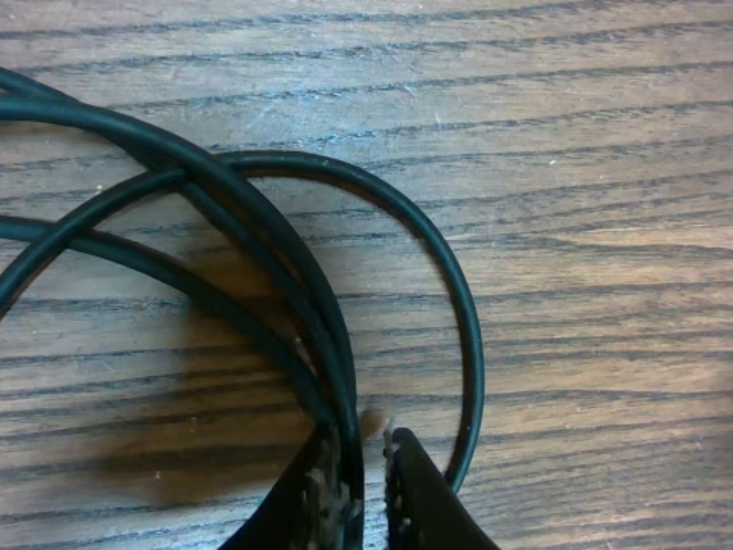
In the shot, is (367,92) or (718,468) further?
(718,468)

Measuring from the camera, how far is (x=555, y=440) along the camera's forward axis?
115 millimetres

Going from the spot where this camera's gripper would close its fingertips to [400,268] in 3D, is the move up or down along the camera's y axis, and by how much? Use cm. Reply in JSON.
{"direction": "up", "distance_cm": 3.5}

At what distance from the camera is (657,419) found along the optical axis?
121 millimetres

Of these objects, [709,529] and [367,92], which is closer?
[367,92]

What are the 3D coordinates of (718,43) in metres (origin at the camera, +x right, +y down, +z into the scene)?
(0.084, -0.055, 0.116)

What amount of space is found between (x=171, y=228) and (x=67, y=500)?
0.056 meters

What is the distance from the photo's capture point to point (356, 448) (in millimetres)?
104

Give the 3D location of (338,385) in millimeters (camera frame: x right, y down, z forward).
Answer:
(-6, 23, 102)

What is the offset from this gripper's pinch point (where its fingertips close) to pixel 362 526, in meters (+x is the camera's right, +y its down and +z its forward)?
(-0.001, 0.020, 0.012)

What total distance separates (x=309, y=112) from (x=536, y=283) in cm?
6.2

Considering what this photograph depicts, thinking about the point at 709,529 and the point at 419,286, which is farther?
the point at 709,529

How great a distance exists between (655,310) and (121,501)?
0.125 meters

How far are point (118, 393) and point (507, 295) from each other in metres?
0.082

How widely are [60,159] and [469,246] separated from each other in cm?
8.1

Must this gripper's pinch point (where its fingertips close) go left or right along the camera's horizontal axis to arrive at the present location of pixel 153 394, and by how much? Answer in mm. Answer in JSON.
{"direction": "left", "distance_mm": 41}

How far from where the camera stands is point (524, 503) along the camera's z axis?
0.115m

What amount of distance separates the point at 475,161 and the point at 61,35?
0.268 ft

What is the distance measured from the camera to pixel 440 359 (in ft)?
0.354

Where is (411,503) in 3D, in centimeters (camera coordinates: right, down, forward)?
(0.6, 3.0, 6.5)

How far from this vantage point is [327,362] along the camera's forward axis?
0.332ft

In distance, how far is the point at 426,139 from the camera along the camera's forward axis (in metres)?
0.104

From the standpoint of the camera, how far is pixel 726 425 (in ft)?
0.412

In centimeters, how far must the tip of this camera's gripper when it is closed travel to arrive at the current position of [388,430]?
1.3

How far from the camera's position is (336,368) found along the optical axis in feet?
0.333
